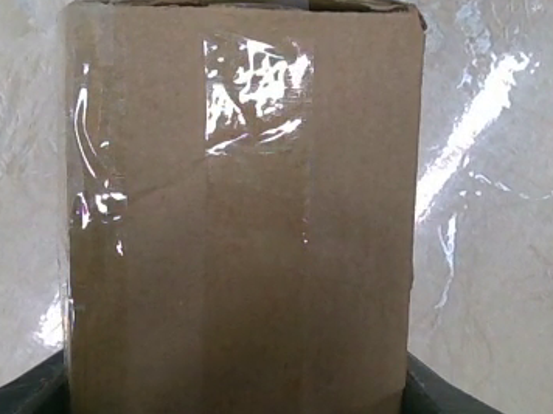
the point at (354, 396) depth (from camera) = 106 mm
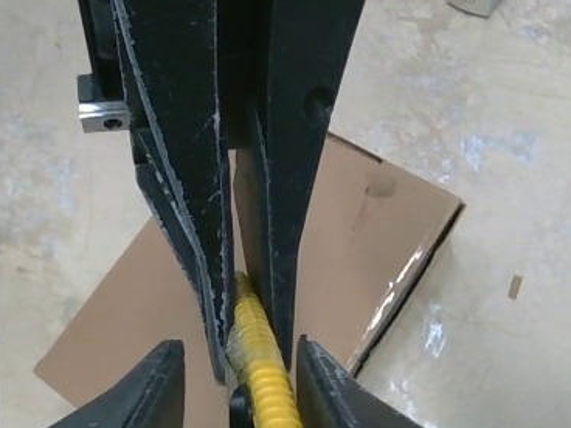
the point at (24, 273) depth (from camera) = 504 mm
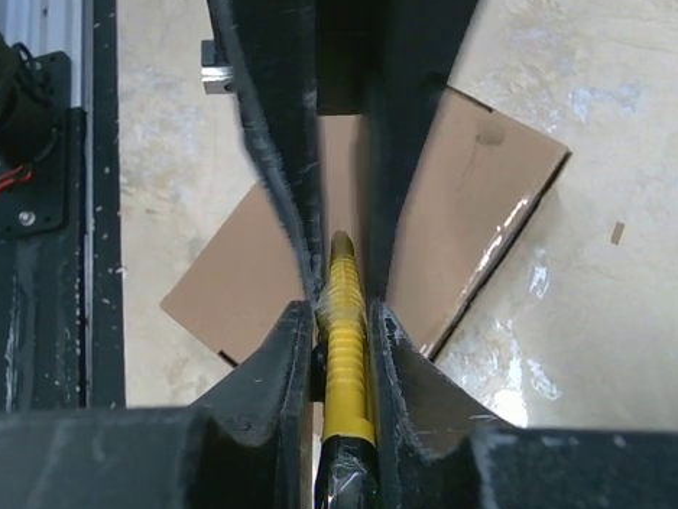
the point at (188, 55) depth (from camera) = 567 mm
